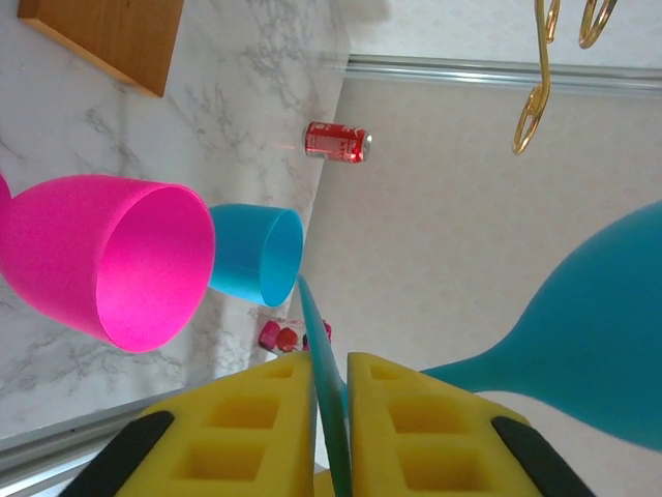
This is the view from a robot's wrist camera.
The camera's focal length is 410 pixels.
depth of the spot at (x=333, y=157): 73.8 cm
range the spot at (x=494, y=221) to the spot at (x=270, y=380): 82.0 cm
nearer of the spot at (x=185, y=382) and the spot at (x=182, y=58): The spot at (x=182, y=58)
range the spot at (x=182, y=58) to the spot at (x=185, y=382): 39.2 cm
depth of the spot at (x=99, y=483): 4.8 cm
